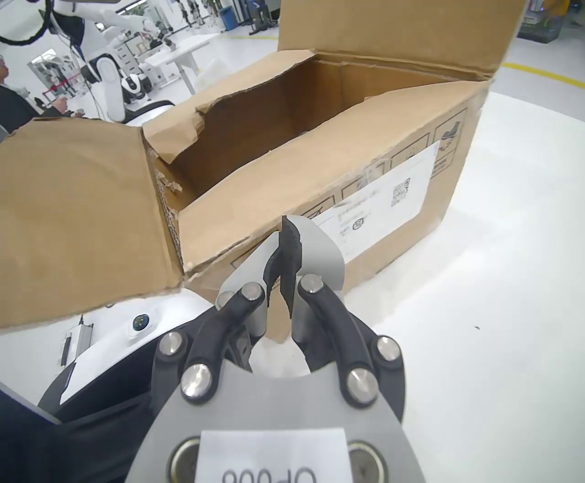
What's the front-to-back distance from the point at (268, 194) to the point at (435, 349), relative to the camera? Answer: The depth offset of the point at (435, 349) relative to the point at (268, 194) is 1.9 inches.
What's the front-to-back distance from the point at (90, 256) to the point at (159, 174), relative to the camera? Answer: The depth offset of the point at (159, 174) relative to the point at (90, 256) is 3.5 inches.
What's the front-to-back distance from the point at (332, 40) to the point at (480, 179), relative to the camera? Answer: The depth offset of the point at (480, 179) relative to the point at (332, 40) is 1.6 inches.
